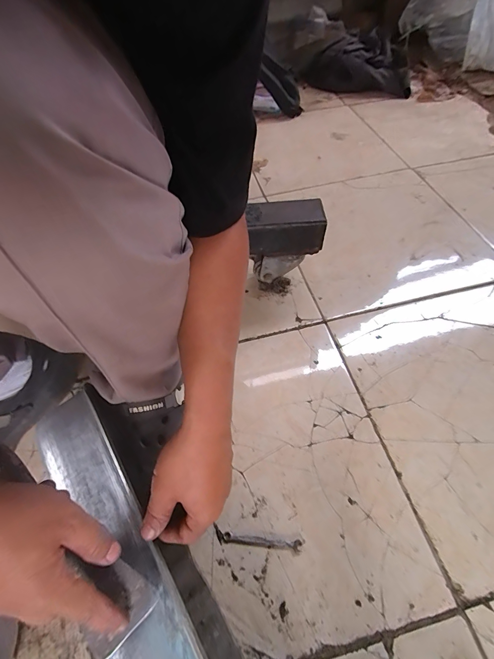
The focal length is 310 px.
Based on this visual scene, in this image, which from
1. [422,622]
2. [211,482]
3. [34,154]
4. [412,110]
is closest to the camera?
[34,154]

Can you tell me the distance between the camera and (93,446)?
0.354 m

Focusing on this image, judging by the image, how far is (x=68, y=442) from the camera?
360mm

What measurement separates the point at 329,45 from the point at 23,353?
1.347 m

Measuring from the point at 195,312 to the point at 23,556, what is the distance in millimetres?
210

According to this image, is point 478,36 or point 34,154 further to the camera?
point 478,36

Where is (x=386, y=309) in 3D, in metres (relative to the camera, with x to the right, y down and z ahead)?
(0.257, -0.037, 0.574)

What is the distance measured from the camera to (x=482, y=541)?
382mm

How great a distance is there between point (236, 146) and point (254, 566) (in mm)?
445

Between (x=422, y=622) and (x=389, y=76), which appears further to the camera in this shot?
(x=389, y=76)

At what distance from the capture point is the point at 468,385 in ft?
1.617

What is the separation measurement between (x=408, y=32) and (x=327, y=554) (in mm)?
1619

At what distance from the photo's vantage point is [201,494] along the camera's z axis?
275mm

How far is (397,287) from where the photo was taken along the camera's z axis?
602 mm

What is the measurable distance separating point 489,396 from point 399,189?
1.779 ft

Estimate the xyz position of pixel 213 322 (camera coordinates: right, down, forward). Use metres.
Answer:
(-0.030, -0.007, 0.279)

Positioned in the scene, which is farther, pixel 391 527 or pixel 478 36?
pixel 478 36

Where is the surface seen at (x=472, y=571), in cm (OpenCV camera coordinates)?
(26.6, 28.5, 36.7)

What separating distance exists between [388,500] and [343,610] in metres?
0.132

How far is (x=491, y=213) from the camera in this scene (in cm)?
72.6

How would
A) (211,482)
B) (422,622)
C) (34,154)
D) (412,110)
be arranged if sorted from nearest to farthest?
(34,154) → (211,482) → (422,622) → (412,110)

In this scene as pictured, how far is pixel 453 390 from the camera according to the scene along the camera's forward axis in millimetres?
490

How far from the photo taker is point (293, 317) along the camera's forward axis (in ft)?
1.901
